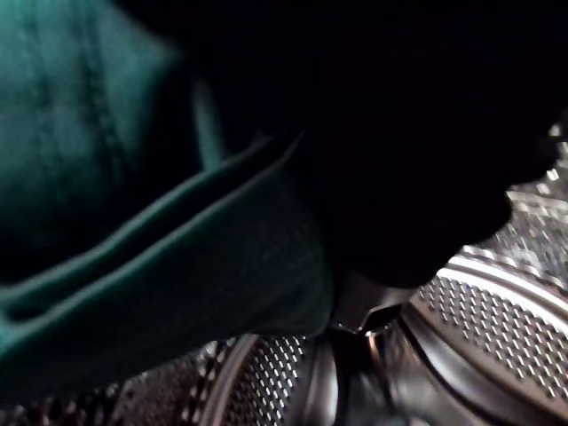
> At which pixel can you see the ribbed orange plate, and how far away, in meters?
This photo doesn't show any ribbed orange plate.
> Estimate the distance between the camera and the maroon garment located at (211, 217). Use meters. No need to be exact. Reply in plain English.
I'd need a view that shows the maroon garment, and this one doesn't.
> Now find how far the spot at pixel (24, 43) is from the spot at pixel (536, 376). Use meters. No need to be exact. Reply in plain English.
As the crow flies, the spot at pixel (536, 376) to the spot at pixel (24, 43) is 0.50 m.
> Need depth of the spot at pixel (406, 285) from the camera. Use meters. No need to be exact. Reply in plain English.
In camera coordinates, the spot at pixel (406, 285) has a depth of 0.08 m.
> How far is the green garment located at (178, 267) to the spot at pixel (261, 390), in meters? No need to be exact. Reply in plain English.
Measured in 3D, the distance from the green garment located at (178, 267) to the spot at pixel (261, 390) is 0.41 m.
